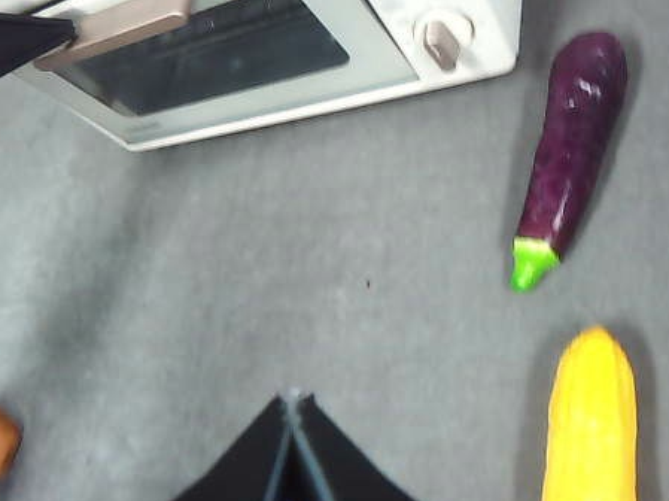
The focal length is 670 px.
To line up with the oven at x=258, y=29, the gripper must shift left.
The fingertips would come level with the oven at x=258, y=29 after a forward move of 0.37m.
